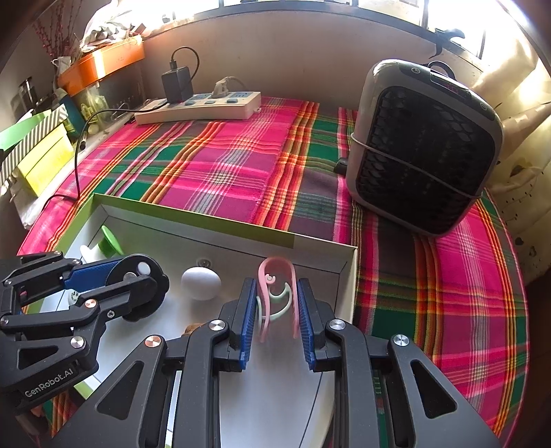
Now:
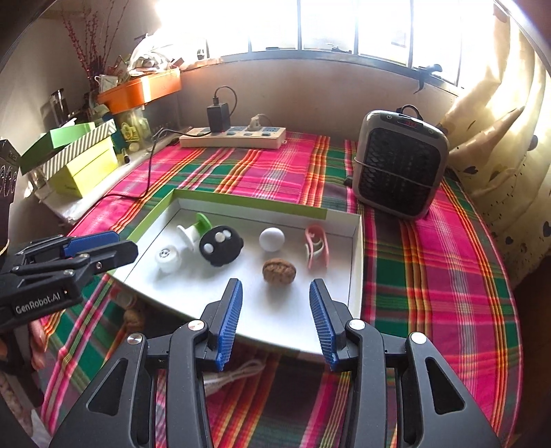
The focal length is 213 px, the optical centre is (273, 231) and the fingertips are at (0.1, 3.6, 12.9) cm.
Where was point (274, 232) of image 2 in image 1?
[200, 274]
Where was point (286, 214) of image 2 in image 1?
[233, 237]
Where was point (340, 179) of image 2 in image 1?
[328, 163]
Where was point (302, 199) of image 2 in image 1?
[267, 198]
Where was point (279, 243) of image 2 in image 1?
[212, 291]
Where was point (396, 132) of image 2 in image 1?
[427, 97]
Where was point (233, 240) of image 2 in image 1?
[153, 280]
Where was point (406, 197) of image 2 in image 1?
[430, 205]
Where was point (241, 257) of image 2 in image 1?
[166, 305]
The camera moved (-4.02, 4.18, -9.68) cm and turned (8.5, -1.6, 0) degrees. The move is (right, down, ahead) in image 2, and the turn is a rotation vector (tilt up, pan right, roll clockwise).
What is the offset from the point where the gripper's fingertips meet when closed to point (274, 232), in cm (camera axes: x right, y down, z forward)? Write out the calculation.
Same point in image 1: (200, 274)
Lens distortion: small
With the camera's turn undone = (200, 274) rotated by (-8.5, 1.6, 0) degrees = (204, 308)
Parallax in y = 308 - 232 = 76 px
Pixels from centre = 308 - 231 = 77 px
Depth = (focal length * move down - pixels from centre * move ahead) / parallax = (213 * 4.18 - 77 * (-9.68)) / 76 = (890.34 - (-745.36)) / 76 = 1635.7 / 76 = 21.5 cm
Right of the camera = (x - centre x) * depth / focal length = (274 - 273) * 21.5 / 213 = 0.1 cm
Down from the camera = (y - centre y) * depth / focal length = (232 - 231) * 21.5 / 213 = 0.1 cm
Offset = (right, down, depth) - fingertips = (0.1, 0.1, 21.5) - (0.1, 3.6, 12.9) = (0.0, -3.5, 8.6) cm
Between the fingers? no
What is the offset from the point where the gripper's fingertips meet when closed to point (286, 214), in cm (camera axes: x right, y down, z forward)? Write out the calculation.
Same point in image 1: (233, 237)
Lens distortion: small
With the camera's turn undone = (233, 237) rotated by (-8.5, 1.6, 0) degrees = (239, 269)
Parallax in y = 269 - 214 = 55 px
Pixels from centre = 269 - 231 = 38 px
Depth = (focal length * move down - pixels from centre * move ahead) / parallax = (213 * 4.18 - 38 * (-9.68)) / 55 = (890.34 - (-367.84)) / 55 = 1258.18 / 55 = 22.9 cm
Right of the camera = (x - centre x) * depth / focal length = (286 - 273) * 22.9 / 213 = 1.4 cm
Down from the camera = (y - centre y) * depth / focal length = (214 - 231) * 22.9 / 213 = -1.8 cm
Offset = (right, down, depth) - fingertips = (1.4, -1.8, 22.9) - (0.1, 3.6, 12.9) = (1.3, -5.4, 10.0) cm
Between the fingers? no
